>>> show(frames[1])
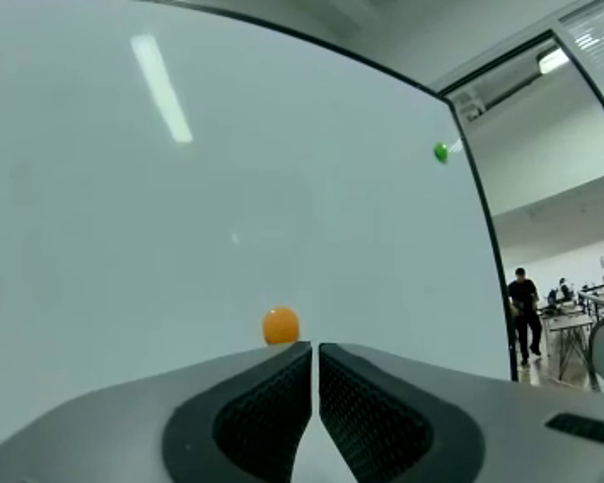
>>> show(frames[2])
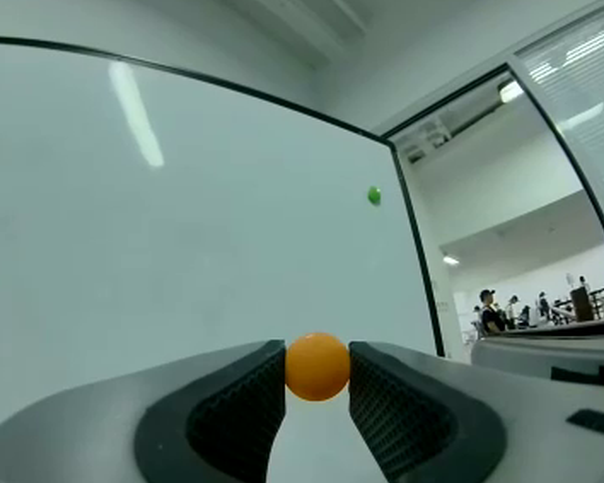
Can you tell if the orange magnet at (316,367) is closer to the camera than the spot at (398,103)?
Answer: yes
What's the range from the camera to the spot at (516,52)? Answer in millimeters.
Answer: 860 mm
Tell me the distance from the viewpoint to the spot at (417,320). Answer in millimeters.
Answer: 392 mm
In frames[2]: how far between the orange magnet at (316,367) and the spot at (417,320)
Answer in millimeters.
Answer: 341 mm
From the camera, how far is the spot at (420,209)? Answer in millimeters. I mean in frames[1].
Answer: 316 mm
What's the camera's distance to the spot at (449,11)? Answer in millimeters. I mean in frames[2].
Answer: 1173 mm
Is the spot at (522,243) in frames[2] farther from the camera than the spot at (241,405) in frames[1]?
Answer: yes
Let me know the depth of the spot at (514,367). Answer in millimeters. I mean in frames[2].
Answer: 99 mm
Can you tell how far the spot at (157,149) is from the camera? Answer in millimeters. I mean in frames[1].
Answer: 210 mm
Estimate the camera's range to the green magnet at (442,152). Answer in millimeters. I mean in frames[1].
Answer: 366 mm
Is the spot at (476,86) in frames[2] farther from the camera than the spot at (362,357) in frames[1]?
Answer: yes
